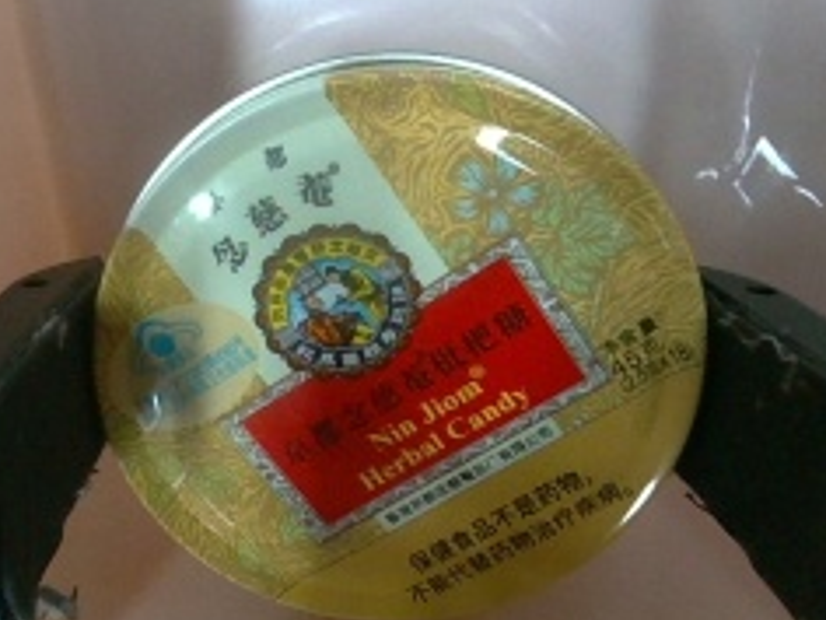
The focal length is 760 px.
What's the minimum gripper opening that fits around the round candy tin?
Looks like 6.5 centimetres.

In this picture, how far from the camera is the round candy tin?
The camera is 8.1 centimetres from the round candy tin.

